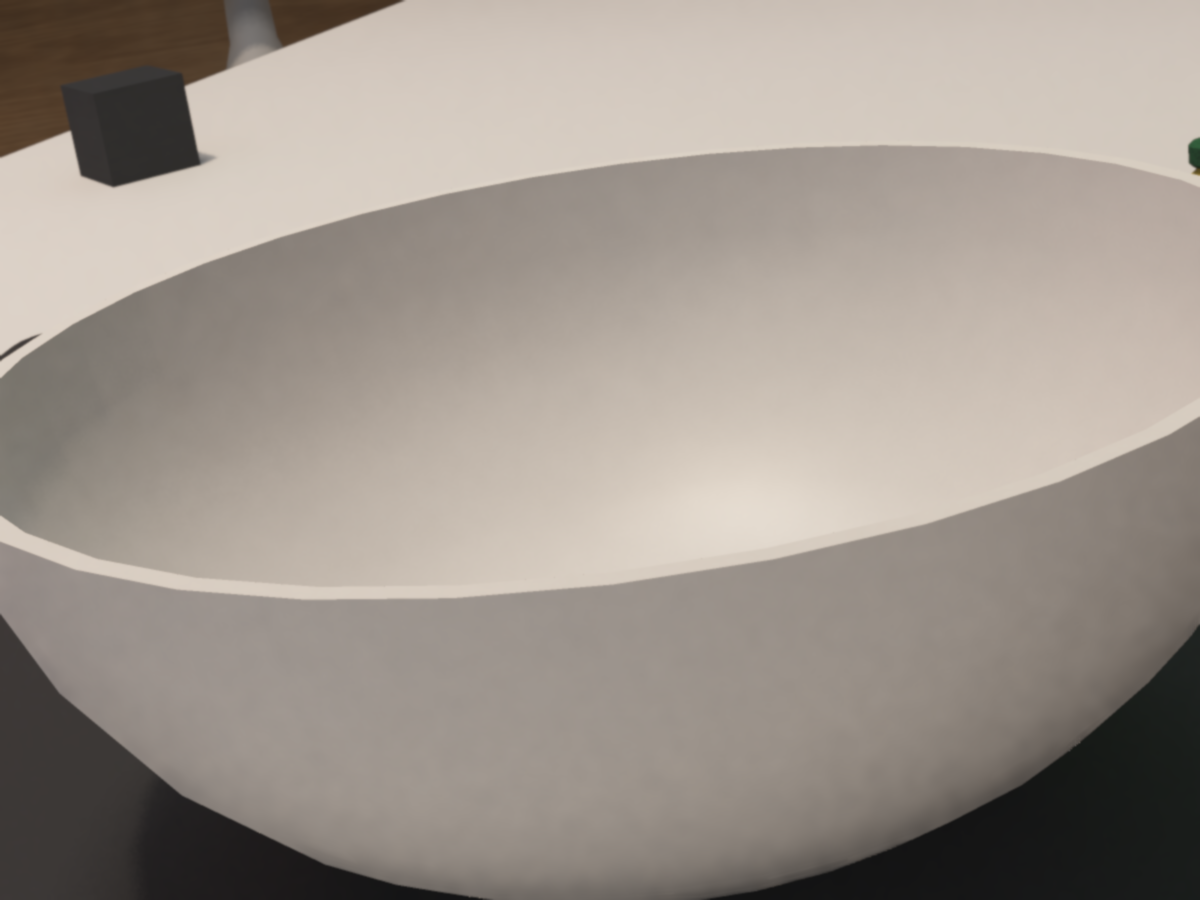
Between the cube @ 131,125 and the bowl @ 615,447, the greater distance from the camera belongs to the cube.
Between pixel 338,544 and pixel 654,781, the greater distance from the camera belongs to pixel 338,544.
Along the camera's viewing axis, pixel 673,546 is 37.4cm out.
